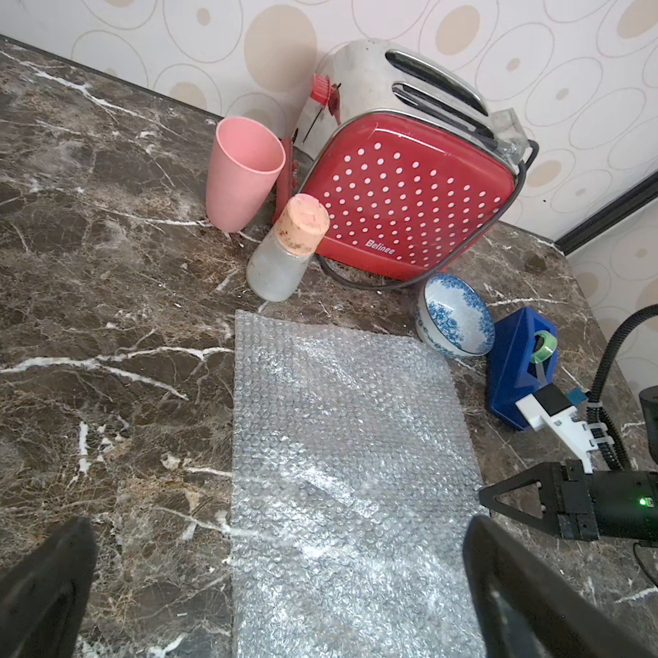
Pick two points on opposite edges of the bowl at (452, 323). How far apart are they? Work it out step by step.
True span ≈ 9.9 cm
Edge pixels: (436, 349), (474, 291)
Span in the image = √((474 - 436)² + (349 - 291)²) = 69 px
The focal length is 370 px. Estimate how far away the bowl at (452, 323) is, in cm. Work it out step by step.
Depth = focal length · true span / span in the image = 370 · 9.9 / 69 = 53.1 cm
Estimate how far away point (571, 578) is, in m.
0.43
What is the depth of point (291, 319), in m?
0.44
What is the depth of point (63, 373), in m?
0.32
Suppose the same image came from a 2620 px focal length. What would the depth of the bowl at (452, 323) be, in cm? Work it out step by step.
Depth = focal length · true span / span in the image = 2620 · 9.9 / 69 = 375.9 cm
